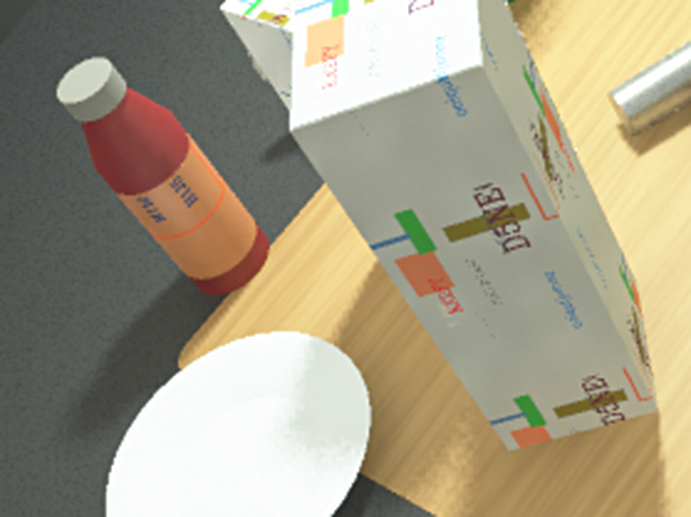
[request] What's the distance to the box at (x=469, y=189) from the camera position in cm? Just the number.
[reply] 49.7
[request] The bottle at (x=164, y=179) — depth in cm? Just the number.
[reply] 71.0
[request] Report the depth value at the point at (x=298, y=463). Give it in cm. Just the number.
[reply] 66.5
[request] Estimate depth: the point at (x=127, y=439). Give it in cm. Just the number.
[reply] 71.0
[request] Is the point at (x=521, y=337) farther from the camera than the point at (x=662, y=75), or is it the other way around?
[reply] point at (x=662, y=75)
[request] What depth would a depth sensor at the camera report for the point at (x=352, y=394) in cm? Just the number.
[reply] 66.3
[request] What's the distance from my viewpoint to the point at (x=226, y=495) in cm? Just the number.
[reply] 67.2
